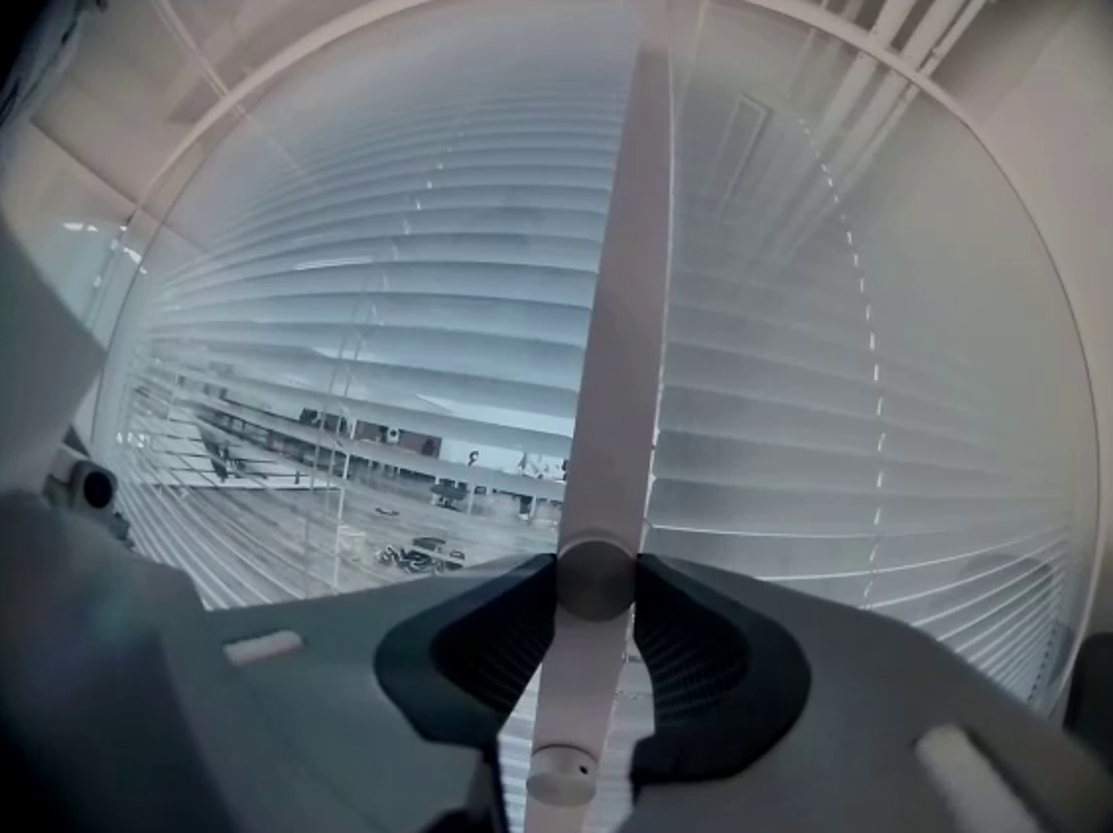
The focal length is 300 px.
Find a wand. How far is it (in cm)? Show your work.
Pixel: (625, 264)
Endpoints: (567, 472), (651, 484)
Span in pixels = √((651 − 567)² + (484 − 472)²) = 85 px
Physical span ≈ 3.2 cm
Depth = focal length × physical span ÷ span in pixels = 300 × 3.2 ÷ 85 = 11.3 cm
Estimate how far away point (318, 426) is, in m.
0.15
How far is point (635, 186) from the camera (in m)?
0.12
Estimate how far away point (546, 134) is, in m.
0.19
